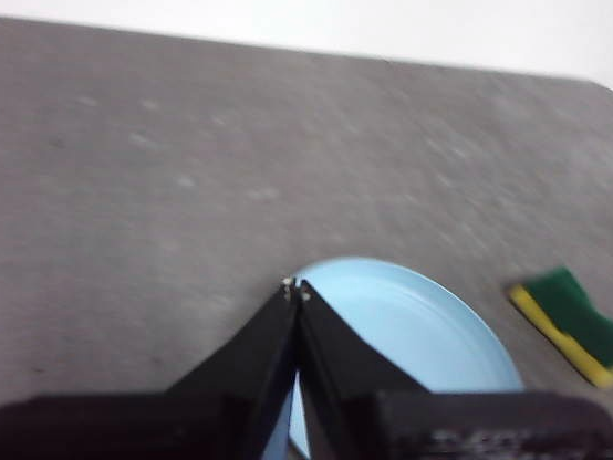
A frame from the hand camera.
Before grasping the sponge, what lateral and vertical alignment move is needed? Right: 0.260 meters and down: 0.202 meters.
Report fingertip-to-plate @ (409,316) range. 0.327 meters.
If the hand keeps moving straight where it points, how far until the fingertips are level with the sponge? 0.246 meters.
